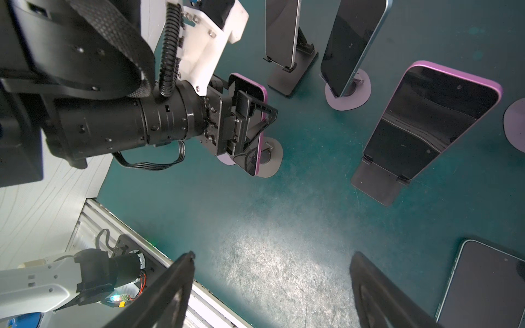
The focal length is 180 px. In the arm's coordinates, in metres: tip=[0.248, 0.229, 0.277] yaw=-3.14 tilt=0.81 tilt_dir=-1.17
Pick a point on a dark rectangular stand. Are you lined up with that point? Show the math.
Dark rectangular stand: pixel (375, 184)
Where the gripper would land if it went straight down: (325, 226)
Error right in the picture ~ 0.085 m
Error up in the picture ~ 0.065 m
Picture right, in the arm's axes = (cos(yaw), sin(yaw)) = (cos(-3.14), sin(-3.14)) = (-1.000, -0.002)
Picture up, in the arm's axes = (-sin(yaw), cos(yaw)) = (0.002, -1.000)
Move = error right * picture right + error up * picture up = 0.085 * (-1.000, -0.002) + 0.065 * (0.002, -1.000) = (-0.085, -0.065) m
Target = tip + move = (0.248, 0.229) + (-0.085, -0.065) = (0.163, 0.164) m
Distance to move = sqrt((-0.085)**2 + (-0.065)**2) = 0.107 m
Lined up (within 0.02 m)? 0.107 >= 0.02, so no
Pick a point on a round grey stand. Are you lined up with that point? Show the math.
Round grey stand: pixel (271, 160)
Where the gripper would land if it went straight down: (325, 226)
Error right in the picture ~ -0.102 m
Error up in the picture ~ 0.123 m
Picture right, in the arm's axes = (cos(yaw), sin(yaw)) = (cos(-3.14), sin(-3.14)) = (-1.000, -0.002)
Picture up, in the arm's axes = (-sin(yaw), cos(yaw)) = (0.002, -1.000)
Move = error right * picture right + error up * picture up = -0.102 * (-1.000, -0.002) + 0.123 * (0.002, -1.000) = (0.102, -0.123) m
Target = tip + move = (0.248, 0.229) + (0.102, -0.123) = (0.350, 0.106) m
Distance to move = sqrt(0.102**2 + (-0.123)**2) = 0.160 m
Lined up (within 0.02 m)? 0.160 >= 0.02, so no
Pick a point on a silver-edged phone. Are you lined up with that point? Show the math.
Silver-edged phone: pixel (281, 31)
Where the gripper would land if it went straight down: (325, 226)
Error right in the picture ~ -0.040 m
Error up in the picture ~ 0.310 m
Picture right, in the arm's axes = (cos(yaw), sin(yaw)) = (cos(-3.14), sin(-3.14)) = (-1.000, -0.002)
Picture up, in the arm's axes = (-sin(yaw), cos(yaw)) = (0.002, -1.000)
Move = error right * picture right + error up * picture up = -0.040 * (-1.000, -0.002) + 0.310 * (0.002, -1.000) = (0.041, -0.310) m
Target = tip + move = (0.248, 0.229) + (0.041, -0.310) = (0.289, -0.081) m
Distance to move = sqrt(0.041**2 + (-0.310)**2) = 0.313 m
Lined up (within 0.02 m)? 0.313 >= 0.02, so no
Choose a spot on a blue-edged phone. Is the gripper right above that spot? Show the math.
Blue-edged phone: pixel (352, 42)
Where the gripper would land if it went straight down: (325, 226)
Error right in the picture ~ 0.065 m
Error up in the picture ~ 0.228 m
Picture right, in the arm's axes = (cos(yaw), sin(yaw)) = (cos(-3.14), sin(-3.14)) = (-1.000, -0.002)
Picture up, in the arm's axes = (-sin(yaw), cos(yaw)) = (0.002, -1.000)
Move = error right * picture right + error up * picture up = 0.065 * (-1.000, -0.002) + 0.228 * (0.002, -1.000) = (-0.065, -0.228) m
Target = tip + move = (0.248, 0.229) + (-0.065, -0.228) = (0.183, 0.001) m
Distance to move = sqrt((-0.065)**2 + (-0.228)**2) = 0.237 m
Lined up (within 0.02 m)? 0.237 >= 0.02, so no
